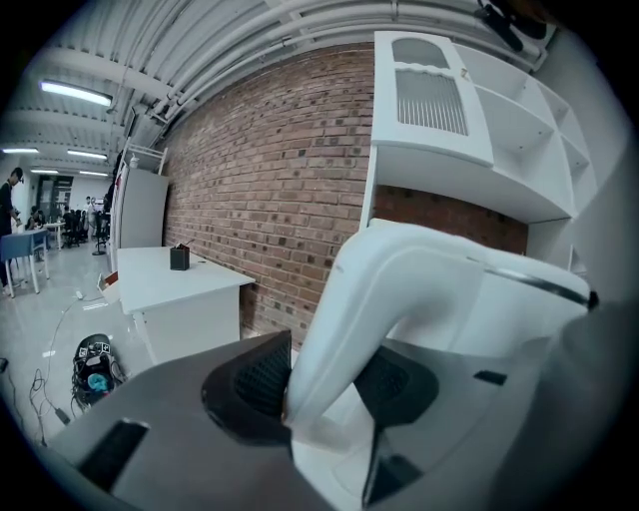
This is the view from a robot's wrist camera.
Given pixel (355, 128) and pixel (225, 203), the farther one from the lens is pixel (225, 203).
In camera coordinates, pixel (299, 339) has a depth of 80.0 centimeters.
The estimated depth of pixel (320, 134) from the camera is 66.0 centimeters.
Along the camera's viewing axis, pixel (337, 117) is 62.0 centimeters out.
Pixel (340, 245) has a depth from the camera of 67.8 centimeters.
